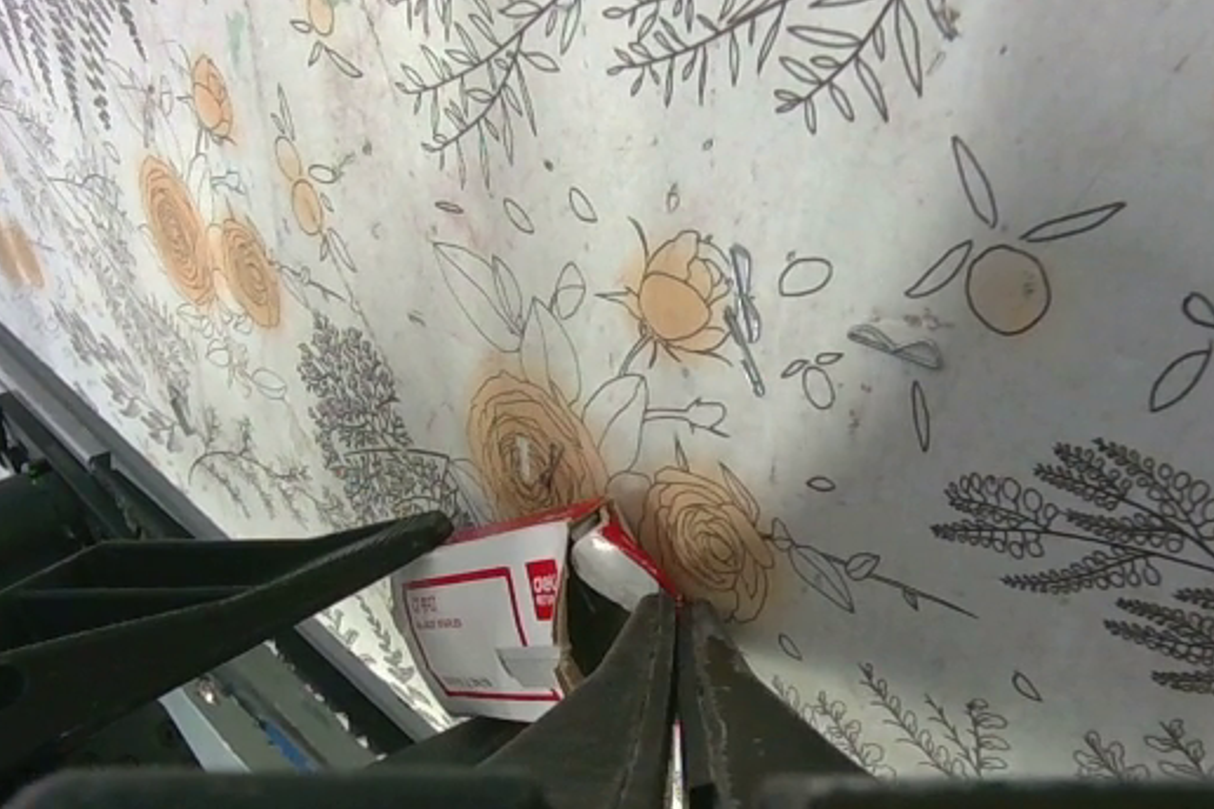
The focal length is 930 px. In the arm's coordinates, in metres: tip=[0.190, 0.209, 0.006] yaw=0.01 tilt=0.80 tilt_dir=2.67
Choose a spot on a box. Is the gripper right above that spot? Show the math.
Box: pixel (511, 612)
Going straight down, the gripper lands at: (696, 607)
Offset right in the image ≈ -0.030 m
Offset up in the image ≈ -0.007 m
Image right, in the arm's axes = (cos(yaw), sin(yaw)) = (cos(0.01), sin(0.01)) = (1.000, 0.010)
Image up, in the arm's axes = (-sin(yaw), cos(yaw)) = (-0.010, 1.000)
Move = offset right * image right + offset up * image up = -0.030 * (1.000, 0.010) + (-0.007) * (-0.010, 1.000) = (-0.030, -0.007) m
Goal = tip + move = (0.190, 0.209) + (-0.030, -0.007) = (0.160, 0.202) m
Length of the move = sqrt((-0.030)^2 + (-0.007)^2) = 0.031 m
Lined up (within 0.02 m)? 0.031 >= 0.02, so no
